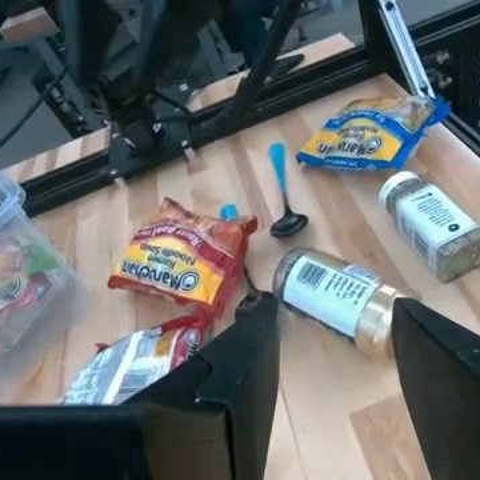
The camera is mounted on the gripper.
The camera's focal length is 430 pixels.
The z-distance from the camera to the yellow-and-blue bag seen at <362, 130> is 47.8cm.
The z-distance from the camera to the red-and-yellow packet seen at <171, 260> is 41.8cm.
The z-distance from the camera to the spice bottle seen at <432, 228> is 36.5cm.
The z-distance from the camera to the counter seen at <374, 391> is 32.8cm.
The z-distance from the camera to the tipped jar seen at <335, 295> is 32.8cm.
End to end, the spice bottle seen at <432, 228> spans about 11.3cm.
